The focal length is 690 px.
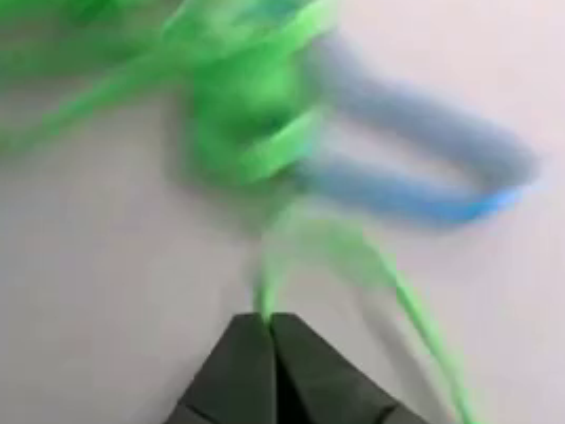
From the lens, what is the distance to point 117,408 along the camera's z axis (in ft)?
0.377

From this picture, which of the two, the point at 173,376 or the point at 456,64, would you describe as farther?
the point at 456,64

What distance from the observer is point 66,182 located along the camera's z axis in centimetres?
12.9

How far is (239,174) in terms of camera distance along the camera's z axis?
0.131 m

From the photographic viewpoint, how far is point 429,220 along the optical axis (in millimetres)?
145

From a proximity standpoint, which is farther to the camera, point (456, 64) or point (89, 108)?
point (456, 64)

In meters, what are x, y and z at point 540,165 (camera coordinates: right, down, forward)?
(0.056, -0.010, 0.158)

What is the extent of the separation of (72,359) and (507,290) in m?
0.086

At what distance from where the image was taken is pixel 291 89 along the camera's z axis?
140 mm

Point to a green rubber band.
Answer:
(262, 287)

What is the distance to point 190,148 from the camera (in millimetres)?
135

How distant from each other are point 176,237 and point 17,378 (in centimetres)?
3.8

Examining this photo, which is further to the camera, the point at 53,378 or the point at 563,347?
the point at 563,347

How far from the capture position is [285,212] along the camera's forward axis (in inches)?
5.42

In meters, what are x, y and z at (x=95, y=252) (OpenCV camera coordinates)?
(-0.035, 0.007, 0.125)

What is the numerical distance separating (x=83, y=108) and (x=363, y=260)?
0.063 metres

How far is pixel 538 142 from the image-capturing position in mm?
160

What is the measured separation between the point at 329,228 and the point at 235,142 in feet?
0.083
